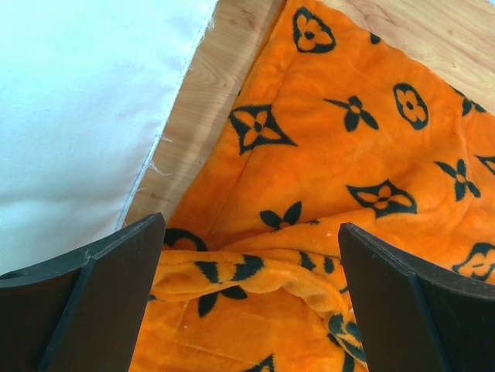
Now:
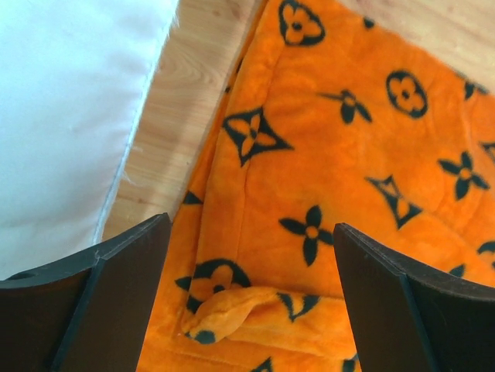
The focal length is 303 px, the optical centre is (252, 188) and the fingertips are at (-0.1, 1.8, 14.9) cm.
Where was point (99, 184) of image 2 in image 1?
[130, 170]
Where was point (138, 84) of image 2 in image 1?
[173, 79]
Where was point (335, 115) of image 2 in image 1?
[340, 119]
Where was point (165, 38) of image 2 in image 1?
[200, 38]
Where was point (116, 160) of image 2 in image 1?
[146, 149]
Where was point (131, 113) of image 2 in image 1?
[164, 105]
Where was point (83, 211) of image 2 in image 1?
[114, 194]
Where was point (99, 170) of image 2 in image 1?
[132, 156]
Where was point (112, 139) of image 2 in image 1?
[146, 128]
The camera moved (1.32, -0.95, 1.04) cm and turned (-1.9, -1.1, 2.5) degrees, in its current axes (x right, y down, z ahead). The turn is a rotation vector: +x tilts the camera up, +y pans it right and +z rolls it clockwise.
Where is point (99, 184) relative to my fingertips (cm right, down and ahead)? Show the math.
Same point in image 1: (130, 170)
Lens distortion: small
Without the rotation = (130, 170) rotated by (1.9, 1.1, -2.5) degrees = (136, 165)
Disparity in x = 136 − 99 = 37 px
Pixels from centre = 136 − 252 = -116 px
Depth = (focal length × move right − pixels from centre × move ahead) / disparity = (303 × 1.32 − (-116) × 1.04) / 37 = (399.96 − (-120.64)) / 37 = 520.6 / 37 = 14.1 cm
Right of the camera = (x − centre x) × depth / focal length = (99 − 252) × 14.1 / 303 = -7.1 cm
Down from the camera = (y − centre y) × depth / focal length = (184 − 188) × 14.1 / 303 = -0.2 cm
Offset = (right, down, depth) − fingertips = (-7.1, -0.2, 14.1) − (-0.1, 1.8, 14.9) = (-7.0, -2.0, -0.8) cm
If I closed now, would that point be between the fingertips? no
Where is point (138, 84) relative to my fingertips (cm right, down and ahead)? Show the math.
Same point in image 1: (173, 79)
Lens distortion: small
Without the rotation = (173, 79) rotated by (1.9, 1.1, -2.5) degrees = (173, 72)
Disparity in x = 173 − 138 = 35 px
Pixels from centre = 173 − 252 = -79 px
Depth = (focal length × move right − pixels from centre × move ahead) / disparity = (303 × 1.32 − (-79) × 1.04) / 35 = (399.96 − (-82.16)) / 35 = 482.12 / 35 = 13.8 cm
Right of the camera = (x − centre x) × depth / focal length = (138 − 252) × 13.8 / 303 = -5.2 cm
Down from the camera = (y − centre y) × depth / focal length = (84 − 188) × 13.8 / 303 = -4.7 cm
Offset = (right, down, depth) − fingertips = (-5.2, -4.7, 13.8) − (-0.1, 1.8, 14.9) = (-5.1, -6.5, -1.1) cm
If I closed now, would that point be between the fingertips? no
